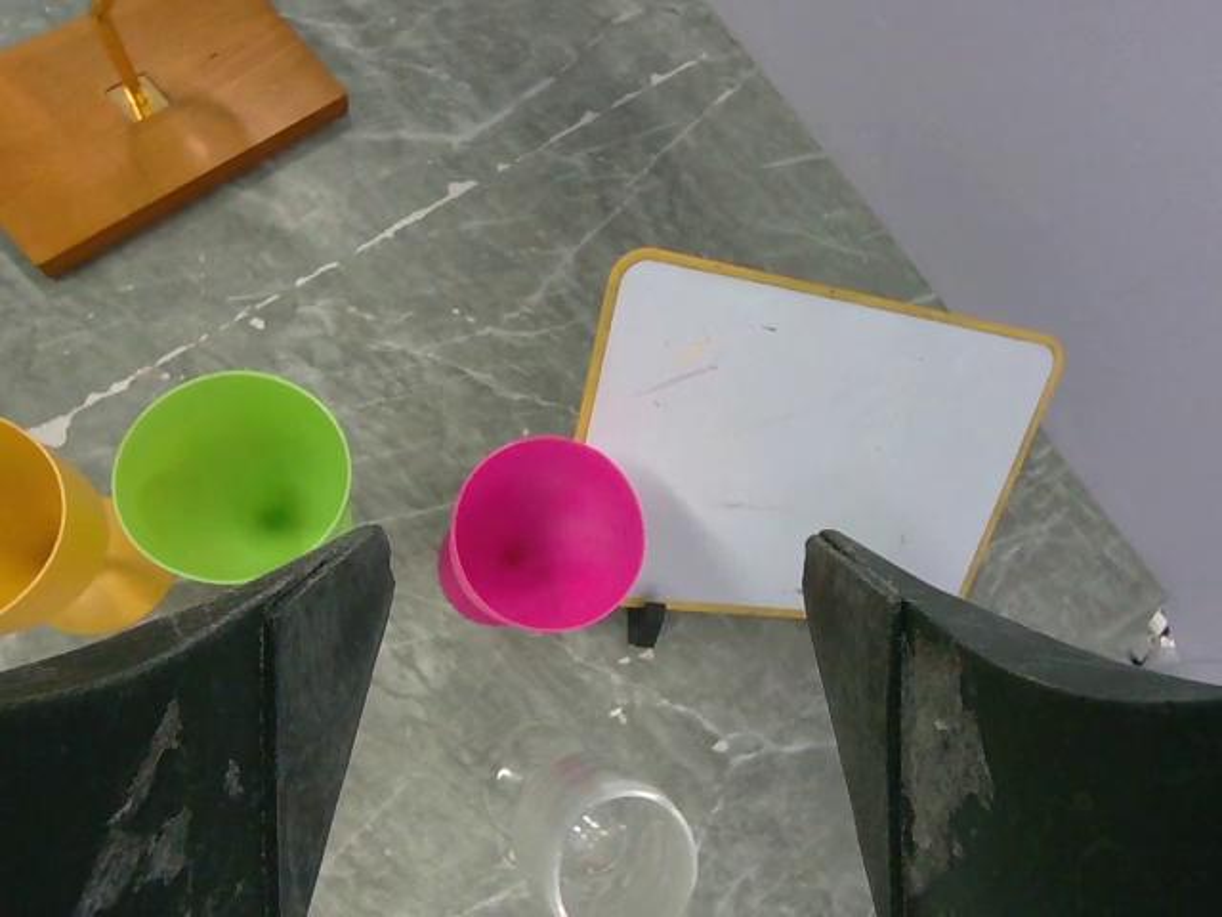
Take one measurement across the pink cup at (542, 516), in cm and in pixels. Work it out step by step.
Real size ≈ 8.2 cm
Edges: (542, 438), (542, 631)
Size in pixels = 631 - 438 = 193 px
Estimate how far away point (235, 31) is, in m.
0.475
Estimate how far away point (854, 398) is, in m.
0.445
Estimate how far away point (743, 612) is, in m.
0.485
